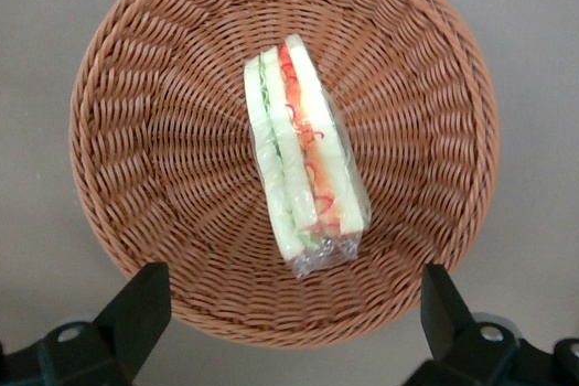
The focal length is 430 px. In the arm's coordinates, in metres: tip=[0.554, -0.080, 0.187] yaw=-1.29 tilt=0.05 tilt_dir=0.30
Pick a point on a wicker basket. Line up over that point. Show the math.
Wicker basket: pixel (167, 178)
Going straight down, the gripper lands at: (306, 221)
Gap right in the image ≈ -0.116 m
Gap up in the image ≈ -0.003 m
Image right, in the arm's axes = (cos(yaw), sin(yaw)) = (cos(-1.29), sin(-1.29)) = (0.277, -0.961)
Image up, in the arm's axes = (-sin(yaw), cos(yaw)) = (0.961, 0.277)
Move = gap right · image right + gap up · image up = -0.116 · (0.277, -0.961) + (-0.003) · (0.961, 0.277) = (-0.035, 0.111) m
Target = tip + move = (0.554, -0.080) + (-0.035, 0.111) = (0.519, 0.031) m
Length of the move = √((-0.035)² + 0.111²) = 0.116 m
Already lined up (within 0.02 m)? 0.116 ≥ 0.02, so no
